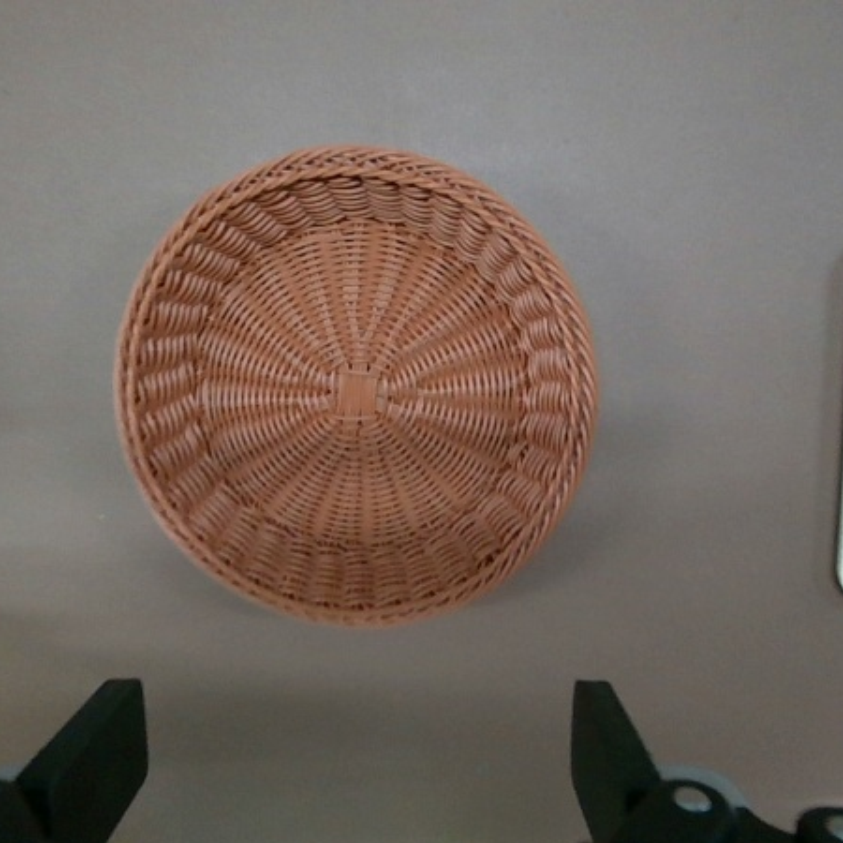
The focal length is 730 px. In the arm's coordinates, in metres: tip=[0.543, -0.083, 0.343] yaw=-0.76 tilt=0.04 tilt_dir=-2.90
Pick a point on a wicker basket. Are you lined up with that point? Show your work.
Wicker basket: at (358, 392)
Going straight down, the gripper lands at: (407, 440)
Gap right in the image ~ -0.032 m
Gap up in the image ~ 0.033 m
Image right, in the arm's axes = (cos(yaw), sin(yaw)) = (cos(-0.76), sin(-0.76)) = (0.725, -0.689)
Image up, in the arm's axes = (-sin(yaw), cos(yaw)) = (0.689, 0.725)
Move = gap right * image right + gap up * image up = -0.032 * (0.725, -0.689) + 0.033 * (0.689, 0.725) = (0.000, 0.046) m
Target = tip + move = (0.543, -0.083) + (0.000, 0.046) = (0.543, -0.037) m
Distance to move = sqrt(0.000**2 + 0.046**2) = 0.046 m
Lined up (within 0.02 m)? 0.046 >= 0.02, so no
